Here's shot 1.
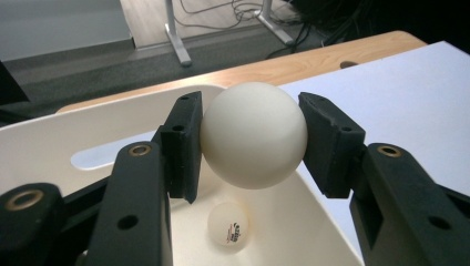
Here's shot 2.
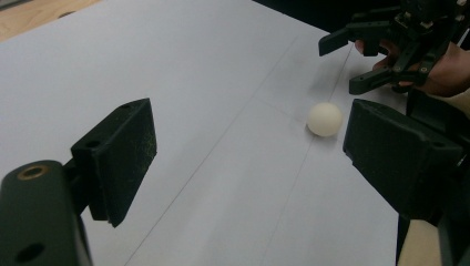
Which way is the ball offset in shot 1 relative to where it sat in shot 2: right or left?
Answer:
left
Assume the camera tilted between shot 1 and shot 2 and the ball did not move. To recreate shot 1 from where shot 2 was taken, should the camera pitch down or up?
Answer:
up
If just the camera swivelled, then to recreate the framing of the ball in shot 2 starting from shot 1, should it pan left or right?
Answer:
left
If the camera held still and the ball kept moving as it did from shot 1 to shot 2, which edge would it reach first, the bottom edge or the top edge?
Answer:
the top edge
